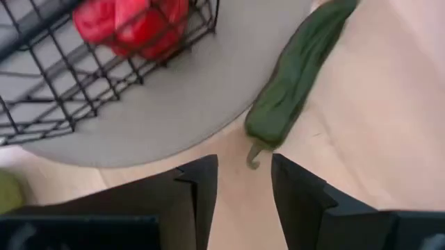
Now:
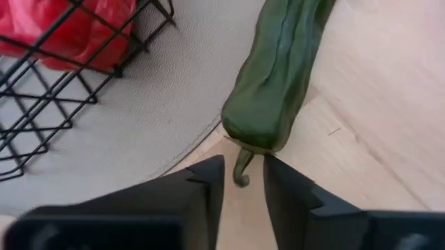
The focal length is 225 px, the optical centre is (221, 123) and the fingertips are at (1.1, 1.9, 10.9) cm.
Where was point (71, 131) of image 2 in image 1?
[118, 103]
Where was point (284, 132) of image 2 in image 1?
[284, 135]
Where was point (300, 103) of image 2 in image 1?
[298, 115]
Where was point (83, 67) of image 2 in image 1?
[138, 55]
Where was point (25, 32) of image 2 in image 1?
[122, 35]
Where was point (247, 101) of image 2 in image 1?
[264, 115]
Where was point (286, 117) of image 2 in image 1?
[288, 126]
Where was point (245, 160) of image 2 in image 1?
[255, 152]
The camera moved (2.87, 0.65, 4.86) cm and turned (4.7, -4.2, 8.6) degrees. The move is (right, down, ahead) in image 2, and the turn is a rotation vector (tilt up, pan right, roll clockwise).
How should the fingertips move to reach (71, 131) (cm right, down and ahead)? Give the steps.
In image 1: (118, 103)
Lens distortion: small
Without the rotation = (118, 103) rotated by (-4.7, 4.2, -8.6) degrees = (137, 136)
Parallax in x = 137 - 71 = 66 px
Pixels from centre = 137 - 221 = -84 px
Depth = (focal length · move right - pixels from centre · move ahead) / parallax = (225 · 2.87 - (-84) · 4.86) / 66 = (645.75 - (-408.24)) / 66 = 1053.99 / 66 = 16.0 cm
Right of the camera = (x - centre x) · depth / focal length = (71 - 221) · 16.0 / 225 = -10.7 cm
Down from the camera = (y - centre y) · depth / focal length = (131 - 123) · 16.0 / 225 = 0.6 cm
From the fingertips = (right, down, depth) - fingertips = (-10.7, 0.6, 16.0) - (1.1, 1.9, 10.9) = (-11.8, -1.3, 5.1) cm
If I closed now, would that point be between the fingertips? no
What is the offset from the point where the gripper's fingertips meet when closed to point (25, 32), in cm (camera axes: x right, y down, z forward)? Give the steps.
In image 1: (122, 35)
Lens distortion: small
Without the rotation = (122, 35) rotated by (-4.7, 4.2, -8.6) degrees = (133, 71)
Parallax in x = 133 - 25 = 108 px
Pixels from centre = 133 - 221 = -88 px
Depth = (focal length · move right - pixels from centre · move ahead) / parallax = (225 · 2.87 - (-88) · 4.86) / 108 = (645.75 - (-427.68)) / 108 = 1073.43 / 108 = 9.9 cm
Right of the camera ≈ -8.8 cm
Down from the camera ≈ -4.1 cm
From the fingertips = (right, down, depth) - fingertips = (-8.8, -4.1, 9.9) - (1.1, 1.9, 10.9) = (-9.9, -6.0, -1.0) cm
If I closed now, would that point be between the fingertips? no
